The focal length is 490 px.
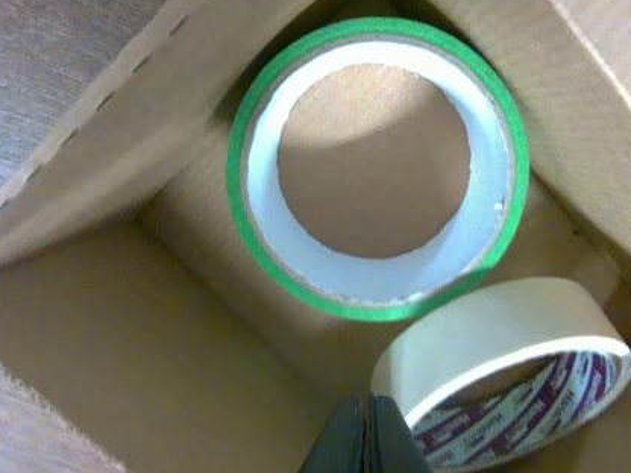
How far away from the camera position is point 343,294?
17.0 centimetres

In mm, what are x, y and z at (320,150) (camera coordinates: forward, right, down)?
(197, 3, -34)

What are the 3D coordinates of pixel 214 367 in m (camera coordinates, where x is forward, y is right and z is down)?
(0.181, -0.036, 0.047)

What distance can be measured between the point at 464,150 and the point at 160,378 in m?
0.137

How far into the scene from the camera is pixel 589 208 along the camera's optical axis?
0.167 m

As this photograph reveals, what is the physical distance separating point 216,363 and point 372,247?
0.075 m

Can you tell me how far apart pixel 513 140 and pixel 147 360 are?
13.6cm

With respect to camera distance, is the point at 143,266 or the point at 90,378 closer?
the point at 90,378

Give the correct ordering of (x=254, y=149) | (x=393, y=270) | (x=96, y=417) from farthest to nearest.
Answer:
(x=393, y=270)
(x=254, y=149)
(x=96, y=417)

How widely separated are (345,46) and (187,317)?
11.2 centimetres

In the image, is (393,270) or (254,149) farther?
(393,270)

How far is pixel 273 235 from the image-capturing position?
0.176m

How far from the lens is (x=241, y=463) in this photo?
157 mm

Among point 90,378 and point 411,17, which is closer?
point 90,378

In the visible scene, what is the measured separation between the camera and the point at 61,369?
0.443 feet

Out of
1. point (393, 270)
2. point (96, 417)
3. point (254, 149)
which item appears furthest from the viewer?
point (393, 270)

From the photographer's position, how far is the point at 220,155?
201 millimetres

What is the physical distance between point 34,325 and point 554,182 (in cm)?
17.5

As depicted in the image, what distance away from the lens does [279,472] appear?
0.544ft

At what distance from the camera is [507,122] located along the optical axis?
0.495 ft

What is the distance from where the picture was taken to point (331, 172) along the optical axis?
0.651ft

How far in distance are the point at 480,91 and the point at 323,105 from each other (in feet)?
0.213

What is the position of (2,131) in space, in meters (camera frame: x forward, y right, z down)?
(0.207, -0.123, -0.042)
